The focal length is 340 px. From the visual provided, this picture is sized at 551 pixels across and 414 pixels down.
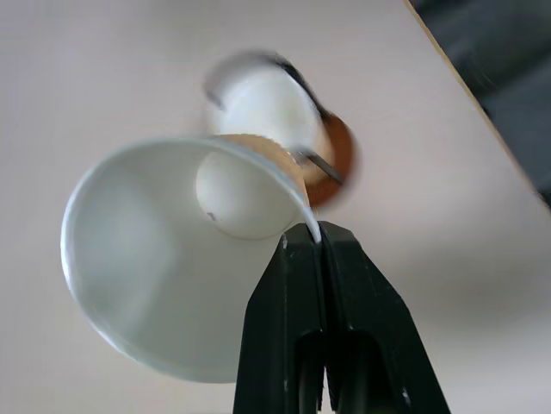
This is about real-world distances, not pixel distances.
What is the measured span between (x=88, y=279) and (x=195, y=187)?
0.231 ft

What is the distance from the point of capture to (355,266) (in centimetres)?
7.1

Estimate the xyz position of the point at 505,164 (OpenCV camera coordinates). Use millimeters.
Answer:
(192, -37, 280)

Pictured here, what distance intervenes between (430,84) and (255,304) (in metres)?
0.31

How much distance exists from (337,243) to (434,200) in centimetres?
25.3

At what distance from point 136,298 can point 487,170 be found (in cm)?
29.2

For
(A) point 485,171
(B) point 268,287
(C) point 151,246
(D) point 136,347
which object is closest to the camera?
(B) point 268,287

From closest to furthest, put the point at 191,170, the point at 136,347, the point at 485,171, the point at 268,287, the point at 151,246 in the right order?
the point at 268,287 < the point at 136,347 < the point at 151,246 < the point at 191,170 < the point at 485,171

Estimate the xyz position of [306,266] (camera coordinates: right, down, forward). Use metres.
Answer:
(0.006, 0.012, 0.071)

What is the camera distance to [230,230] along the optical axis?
0.17 metres

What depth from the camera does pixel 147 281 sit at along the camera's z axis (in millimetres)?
113

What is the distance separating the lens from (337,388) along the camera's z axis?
0.07 meters

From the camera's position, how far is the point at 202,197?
0.16 metres

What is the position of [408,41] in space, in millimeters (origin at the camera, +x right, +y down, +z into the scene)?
(124, -155, 313)

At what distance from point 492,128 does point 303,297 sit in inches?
11.69

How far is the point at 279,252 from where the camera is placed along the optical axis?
77mm

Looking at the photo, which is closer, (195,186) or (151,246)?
(151,246)

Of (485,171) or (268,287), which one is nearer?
(268,287)

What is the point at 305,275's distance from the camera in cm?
6.9

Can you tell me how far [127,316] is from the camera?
0.327ft

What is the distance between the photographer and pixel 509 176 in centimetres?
27.9

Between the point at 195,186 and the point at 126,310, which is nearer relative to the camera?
the point at 126,310
